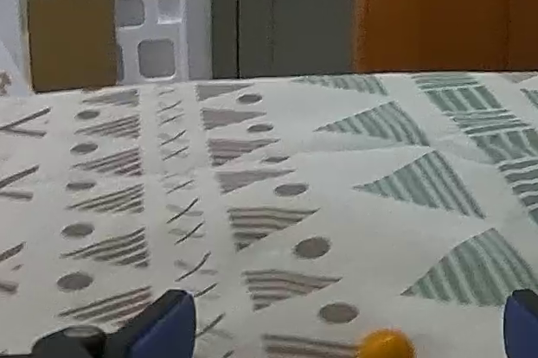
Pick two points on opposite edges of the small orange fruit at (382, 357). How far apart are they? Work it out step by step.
Real size ≈ 2.4 cm
Endpoints: (357, 357), (414, 357)
Size in the image = 414 - 357 = 57 px
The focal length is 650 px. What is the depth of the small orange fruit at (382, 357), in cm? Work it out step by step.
Distance = focal length × real size / size in the image = 650 × 2.4 / 57 = 27.4 cm
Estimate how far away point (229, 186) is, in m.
0.372
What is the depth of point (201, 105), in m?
0.473
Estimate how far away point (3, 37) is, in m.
1.521
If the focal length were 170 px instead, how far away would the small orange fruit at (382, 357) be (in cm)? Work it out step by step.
Distance = focal length × real size / size in the image = 170 × 2.4 / 57 = 7.2 cm
